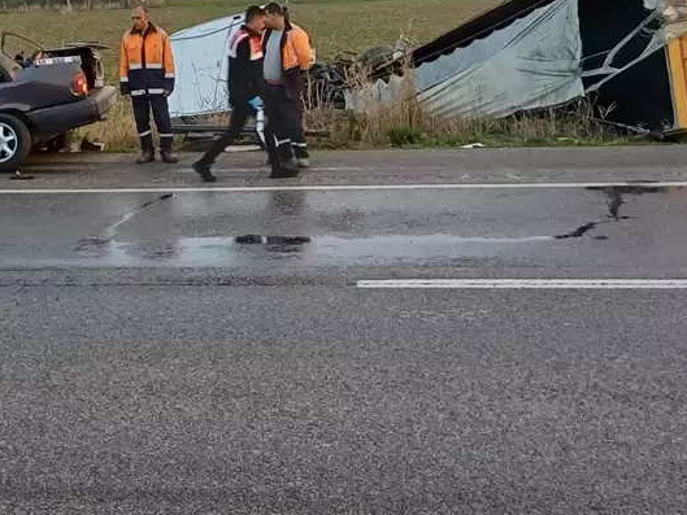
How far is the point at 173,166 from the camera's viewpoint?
475 inches

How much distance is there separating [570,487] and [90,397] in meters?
2.01

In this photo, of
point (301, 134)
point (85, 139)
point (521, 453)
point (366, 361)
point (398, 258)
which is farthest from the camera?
point (85, 139)

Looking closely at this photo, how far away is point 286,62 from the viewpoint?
36.6ft

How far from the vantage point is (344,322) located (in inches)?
241

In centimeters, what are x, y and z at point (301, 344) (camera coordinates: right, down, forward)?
(-20, 42, 574)

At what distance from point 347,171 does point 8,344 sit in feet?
20.1

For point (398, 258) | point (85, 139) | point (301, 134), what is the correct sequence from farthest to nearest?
point (85, 139)
point (301, 134)
point (398, 258)

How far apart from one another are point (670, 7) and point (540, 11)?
68.7 inches

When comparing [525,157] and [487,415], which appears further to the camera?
[525,157]

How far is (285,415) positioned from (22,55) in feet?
32.0

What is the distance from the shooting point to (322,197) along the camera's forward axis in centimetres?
1000

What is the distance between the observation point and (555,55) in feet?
48.9

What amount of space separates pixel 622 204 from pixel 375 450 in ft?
18.1

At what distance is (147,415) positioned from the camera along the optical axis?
476 centimetres

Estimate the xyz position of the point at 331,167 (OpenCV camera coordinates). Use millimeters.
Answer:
(-120, -893, 11790)

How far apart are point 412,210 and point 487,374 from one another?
13.3 ft

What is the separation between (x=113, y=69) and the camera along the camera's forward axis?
27.6m

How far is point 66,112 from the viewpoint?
11849 millimetres

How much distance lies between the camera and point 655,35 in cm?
1399

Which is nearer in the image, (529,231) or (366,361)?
(366,361)

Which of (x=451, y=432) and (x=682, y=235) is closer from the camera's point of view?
(x=451, y=432)

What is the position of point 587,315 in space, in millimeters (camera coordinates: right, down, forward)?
(1228, 289, 6266)
